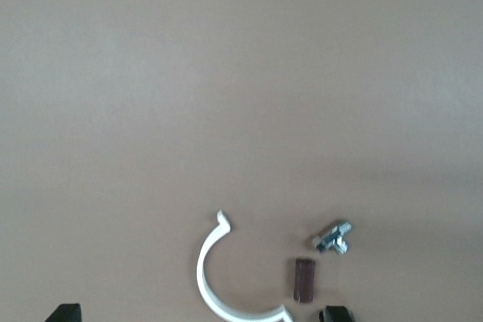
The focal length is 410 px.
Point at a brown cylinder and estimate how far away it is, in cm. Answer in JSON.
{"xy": [304, 267], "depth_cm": 59.5}
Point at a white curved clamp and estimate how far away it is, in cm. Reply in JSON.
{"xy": [231, 315], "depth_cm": 61.8}
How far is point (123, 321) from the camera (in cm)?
64.7
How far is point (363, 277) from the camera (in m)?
0.620
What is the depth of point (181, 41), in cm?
58.6
